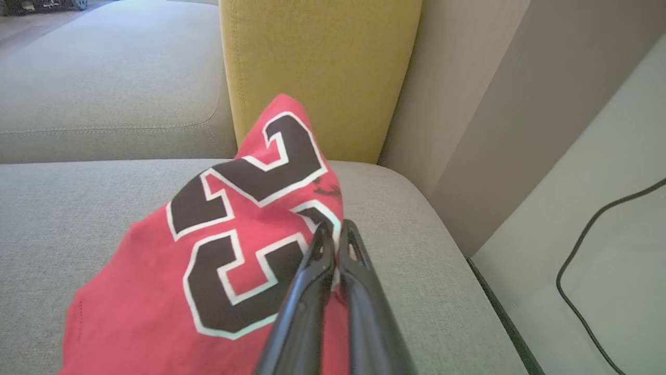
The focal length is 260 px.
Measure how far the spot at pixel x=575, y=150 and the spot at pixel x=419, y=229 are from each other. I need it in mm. about 316 mm
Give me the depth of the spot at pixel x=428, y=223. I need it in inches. about 14.3 in
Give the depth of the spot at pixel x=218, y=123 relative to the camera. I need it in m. about 0.529 m
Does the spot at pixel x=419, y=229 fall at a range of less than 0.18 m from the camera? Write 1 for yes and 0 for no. 0
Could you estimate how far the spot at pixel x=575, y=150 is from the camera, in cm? about 40.8 cm
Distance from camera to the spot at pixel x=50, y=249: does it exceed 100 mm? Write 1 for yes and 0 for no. 1
